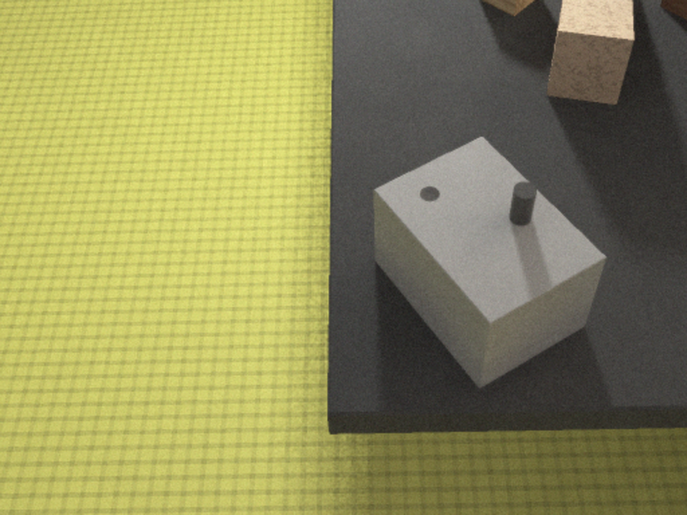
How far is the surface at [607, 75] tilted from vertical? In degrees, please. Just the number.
0
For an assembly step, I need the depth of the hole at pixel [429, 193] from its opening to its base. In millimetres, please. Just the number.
5
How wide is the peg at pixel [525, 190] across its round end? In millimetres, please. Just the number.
14
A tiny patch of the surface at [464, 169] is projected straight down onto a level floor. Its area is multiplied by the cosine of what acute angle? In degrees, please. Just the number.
0
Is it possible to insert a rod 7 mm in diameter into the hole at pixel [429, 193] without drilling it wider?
yes
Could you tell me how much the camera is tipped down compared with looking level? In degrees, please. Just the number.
52
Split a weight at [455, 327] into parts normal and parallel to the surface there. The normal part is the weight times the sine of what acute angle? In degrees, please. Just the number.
0
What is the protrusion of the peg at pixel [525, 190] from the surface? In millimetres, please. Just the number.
26
